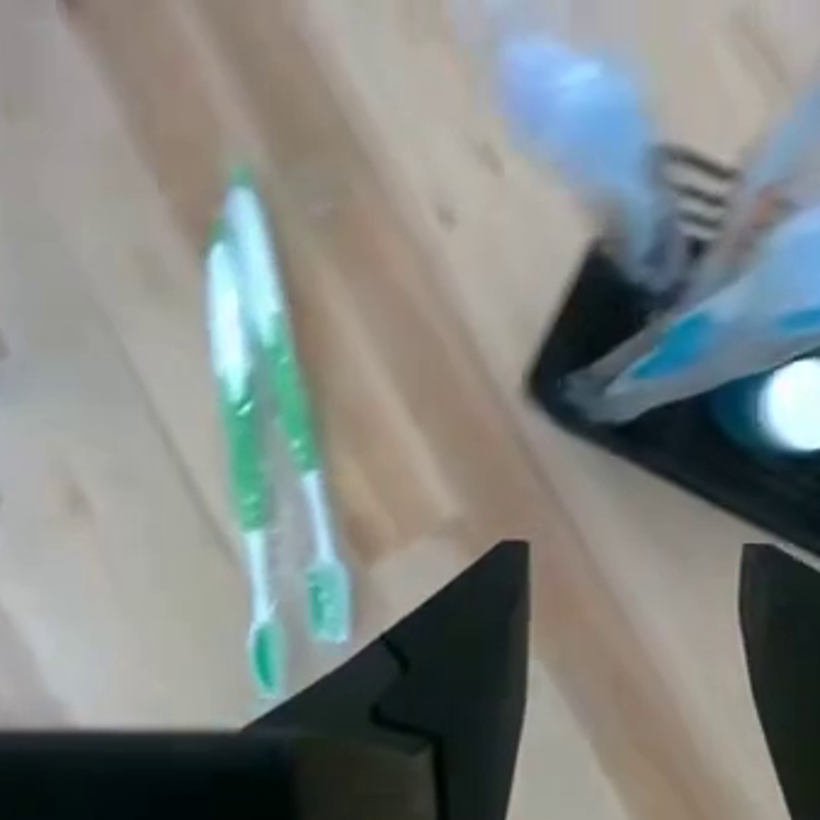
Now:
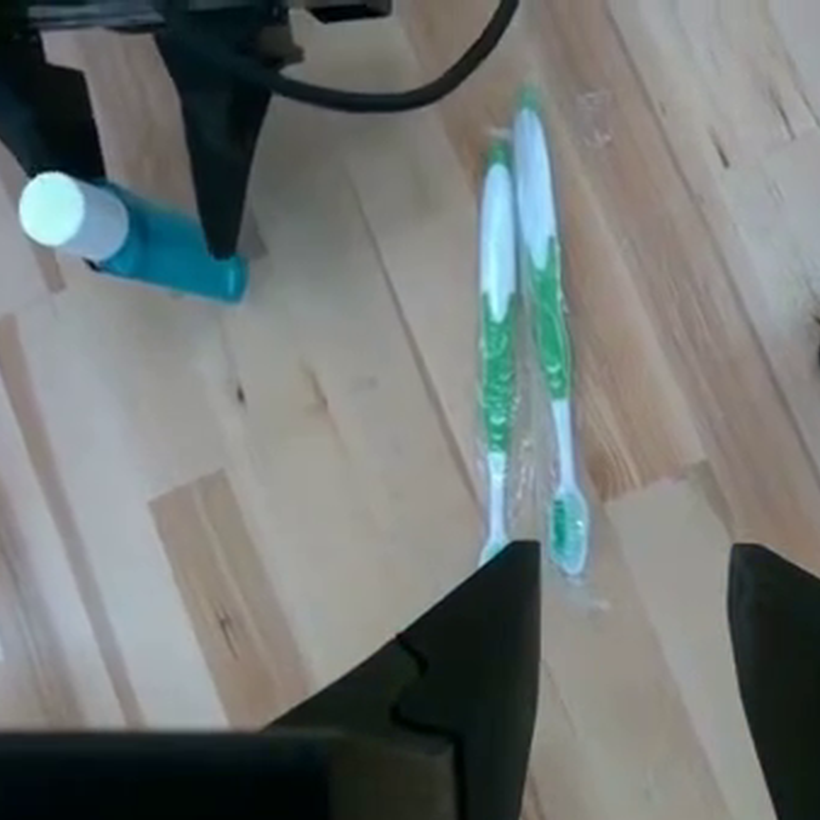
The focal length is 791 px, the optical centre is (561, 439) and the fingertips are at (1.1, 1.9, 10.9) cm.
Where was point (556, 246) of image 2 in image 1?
[285, 319]
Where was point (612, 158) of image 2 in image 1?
[335, 226]
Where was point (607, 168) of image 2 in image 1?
[330, 235]
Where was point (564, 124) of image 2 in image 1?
[285, 197]
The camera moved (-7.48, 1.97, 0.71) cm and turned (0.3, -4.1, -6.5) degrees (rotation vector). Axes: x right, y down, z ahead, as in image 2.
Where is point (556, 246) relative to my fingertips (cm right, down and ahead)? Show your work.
Same point in image 1: (285, 319)
Lens distortion: small
With the camera's turn undone = (285, 319) rotated by (-0.3, 4.1, 6.5) degrees = (362, 299)
Parallax in x = 362 − 556 = -194 px
Pixels from centre = 362 − 561 = -199 px
Depth = (focal length × move right − pixels from centre × move ahead) ÷ parallax = (791 × (-7.48) − (-199) × 0.71) ÷ (-194) = (-5916.68 − (-141.29)) ÷ (-194) = -5775.39 ÷ (-194) = 29.8 cm
Right of the camera = (x − centre x) × depth ÷ focal length = (556 − 561) × 29.8 ÷ 791 = -0.2 cm
Down from the camera = (y − centre y) × depth ÷ focal length = (246 − 439) × 29.8 ÷ 791 = -7.3 cm
Offset = (right, down, depth) − fingertips = (-0.2, -7.3, 29.8) − (1.1, 1.9, 10.9) = (-1.3, -9.2, 18.9) cm
Between the fingers? no
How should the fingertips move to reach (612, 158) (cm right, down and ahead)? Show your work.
Same point in image 1: (335, 226)
Lens distortion: small
With the camera's turn undone = (335, 226) rotated by (-0.3, 4.1, 6.5) degrees = (420, 213)
Parallax in x = 420 − 612 = -192 px
Pixels from centre = 420 − 561 = -141 px
Depth = (focal length × move right − pixels from centre × move ahead) ÷ parallax = (791 × (-7.48) − (-141) × 0.71) ÷ (-192) = (-5916.68 − (-100.11)) ÷ (-192) = -5816.57 ÷ (-192) = 30.3 cm
Right of the camera = (x − centre x) × depth ÷ focal length = (612 − 561) × 30.3 ÷ 791 = 2.0 cm
Down from the camera = (y − centre y) × depth ÷ focal length = (158 − 439) × 30.3 ÷ 791 = -10.8 cm
Offset = (right, down, depth) − fingertips = (2.0, -10.8, 30.3) − (1.1, 1.9, 10.9) = (0.9, -12.7, 19.4) cm
Between the fingers? no
